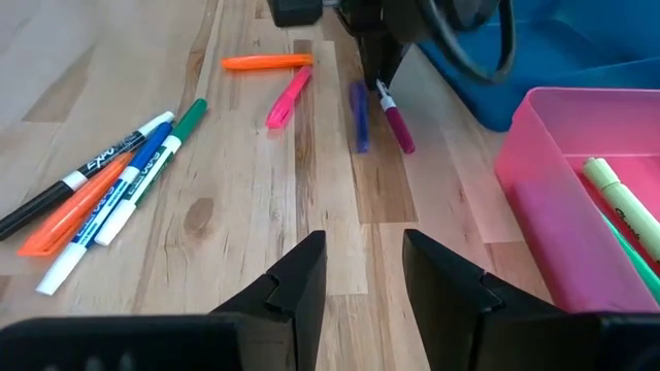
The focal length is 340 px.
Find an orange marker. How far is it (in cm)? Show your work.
Position in the image: (54, 235)
Opposite edges: (69, 199), (87, 216)
Apparent size = √((87 - 69)² + (216 - 199)²) = 25 px
Real size ≈ 1.5 cm
Distance from the camera = focal length × real size / apparent size = 340 × 1.5 / 25 = 20.4 cm
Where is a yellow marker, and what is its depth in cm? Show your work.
Position in the image: (642, 225)
Opposite edges: (618, 214), (637, 199)
Apparent size = √((637 - 618)² + (214 - 199)²) = 24 px
Real size ≈ 1.7 cm
Distance from the camera = focal length × real size / apparent size = 340 × 1.7 / 24 = 24.1 cm
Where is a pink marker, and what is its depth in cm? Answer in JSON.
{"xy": [281, 113], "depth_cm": 28.2}
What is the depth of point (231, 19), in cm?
37.4
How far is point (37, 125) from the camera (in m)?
0.258
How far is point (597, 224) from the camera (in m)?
0.179
